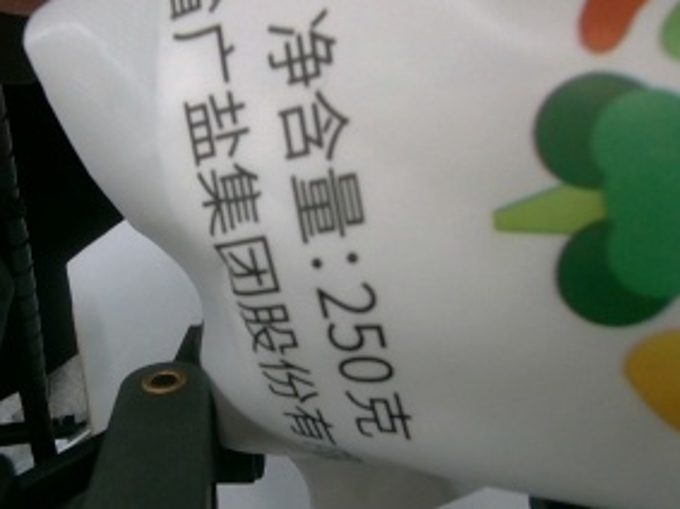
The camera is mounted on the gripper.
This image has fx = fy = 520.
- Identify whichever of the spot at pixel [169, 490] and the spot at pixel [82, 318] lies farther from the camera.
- the spot at pixel [82, 318]
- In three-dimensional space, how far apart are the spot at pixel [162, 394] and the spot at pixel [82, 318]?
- 10.2 inches
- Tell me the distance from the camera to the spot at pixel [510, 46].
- 1.9 inches
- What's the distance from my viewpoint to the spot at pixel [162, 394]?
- 3.0 inches
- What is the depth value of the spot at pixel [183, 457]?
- 2.6 inches
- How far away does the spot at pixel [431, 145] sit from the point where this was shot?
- 2.0 inches
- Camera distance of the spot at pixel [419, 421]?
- 2.4 inches
